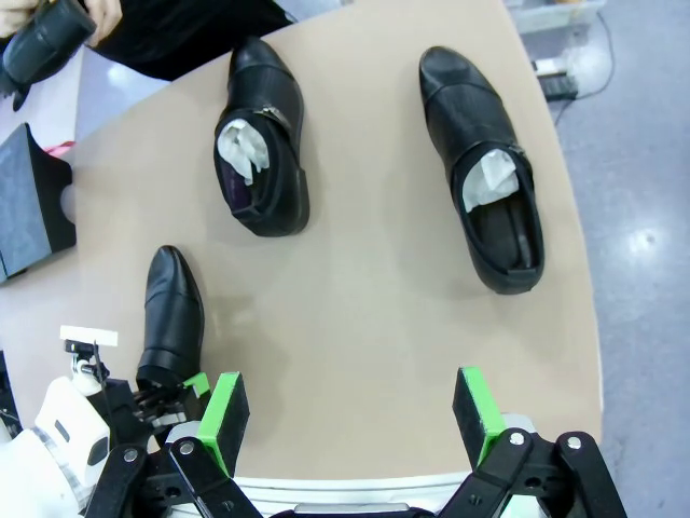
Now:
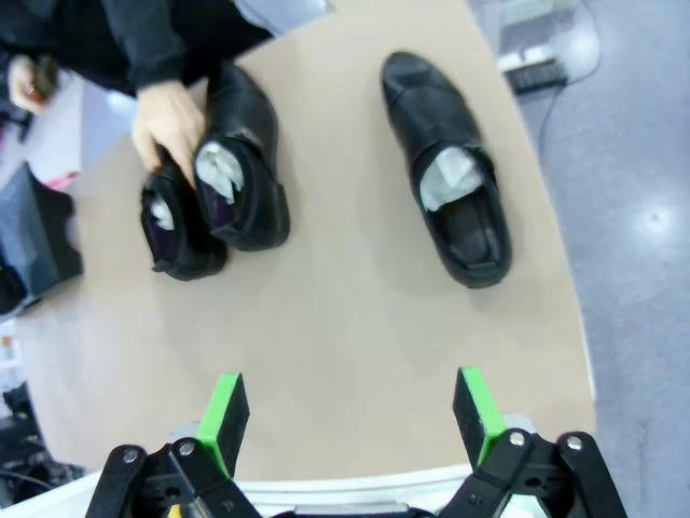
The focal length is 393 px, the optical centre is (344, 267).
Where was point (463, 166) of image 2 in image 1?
[504, 169]
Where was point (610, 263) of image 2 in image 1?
[603, 279]
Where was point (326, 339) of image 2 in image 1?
[337, 335]
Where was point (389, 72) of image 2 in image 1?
[428, 67]
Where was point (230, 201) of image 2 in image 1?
[248, 182]
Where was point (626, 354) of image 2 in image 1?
[612, 370]
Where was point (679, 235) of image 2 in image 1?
[672, 258]
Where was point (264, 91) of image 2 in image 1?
[291, 71]
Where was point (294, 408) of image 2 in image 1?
[297, 405]
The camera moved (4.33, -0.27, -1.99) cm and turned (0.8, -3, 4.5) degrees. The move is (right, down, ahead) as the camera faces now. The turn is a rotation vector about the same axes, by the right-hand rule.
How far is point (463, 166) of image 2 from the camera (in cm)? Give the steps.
Match in image 1: (504, 169)
Lens distortion: too large to triangulate
Depth: about 32.8 cm
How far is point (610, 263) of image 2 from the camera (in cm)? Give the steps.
Match in image 1: (603, 279)
Lens distortion: too large to triangulate
Depth: about 108.4 cm
